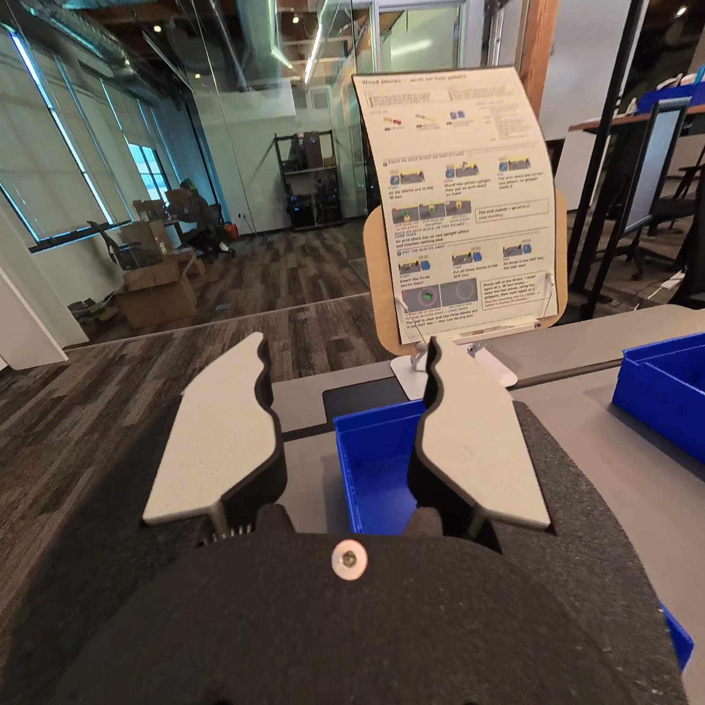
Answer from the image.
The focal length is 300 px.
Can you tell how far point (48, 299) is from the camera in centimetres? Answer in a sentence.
Point (48, 299) sits about 257 cm away.
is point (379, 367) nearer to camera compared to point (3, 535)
Yes
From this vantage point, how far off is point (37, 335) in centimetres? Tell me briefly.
238 cm or so.
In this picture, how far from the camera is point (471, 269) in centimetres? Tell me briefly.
Somewhere near 48 cm.
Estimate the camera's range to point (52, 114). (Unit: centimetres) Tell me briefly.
364 cm.
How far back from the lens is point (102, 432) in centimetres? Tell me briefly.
About 168 cm.
